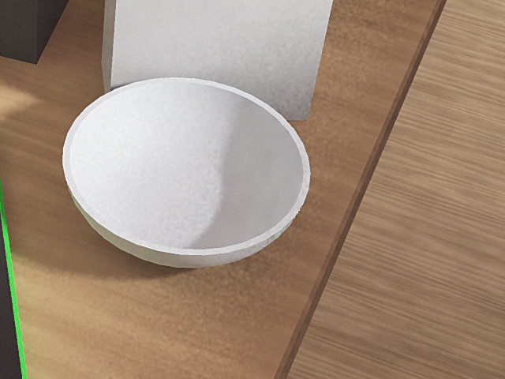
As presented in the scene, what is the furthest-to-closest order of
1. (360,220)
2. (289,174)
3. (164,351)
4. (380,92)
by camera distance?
1. (360,220)
2. (380,92)
3. (289,174)
4. (164,351)

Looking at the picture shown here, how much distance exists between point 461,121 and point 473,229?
17.3cm

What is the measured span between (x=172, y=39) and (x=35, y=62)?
8.7 cm

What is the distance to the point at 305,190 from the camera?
0.585 m

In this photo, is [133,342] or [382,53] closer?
[133,342]

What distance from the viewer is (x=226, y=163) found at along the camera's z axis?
2.054 ft

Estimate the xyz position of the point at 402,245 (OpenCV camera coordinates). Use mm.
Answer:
(161, 60, 1485)

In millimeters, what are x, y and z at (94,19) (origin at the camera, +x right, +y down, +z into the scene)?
(-79, -85, 693)

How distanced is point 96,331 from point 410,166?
1.042 metres

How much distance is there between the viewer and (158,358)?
554 mm

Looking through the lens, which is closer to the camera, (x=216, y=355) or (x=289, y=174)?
(x=216, y=355)

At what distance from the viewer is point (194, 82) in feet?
2.045

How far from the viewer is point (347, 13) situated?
2.367ft

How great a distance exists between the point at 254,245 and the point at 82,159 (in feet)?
0.298

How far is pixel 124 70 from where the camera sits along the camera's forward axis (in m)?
0.620

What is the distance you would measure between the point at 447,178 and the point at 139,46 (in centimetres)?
99.3

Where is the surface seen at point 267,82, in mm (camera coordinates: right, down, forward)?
(7, -49, 638)

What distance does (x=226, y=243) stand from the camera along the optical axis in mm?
595

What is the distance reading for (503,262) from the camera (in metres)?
1.486

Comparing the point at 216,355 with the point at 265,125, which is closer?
the point at 216,355

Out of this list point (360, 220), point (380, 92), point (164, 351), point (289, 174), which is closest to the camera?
point (164, 351)

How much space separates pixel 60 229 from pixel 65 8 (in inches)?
5.86

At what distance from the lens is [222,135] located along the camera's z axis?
62.9 cm
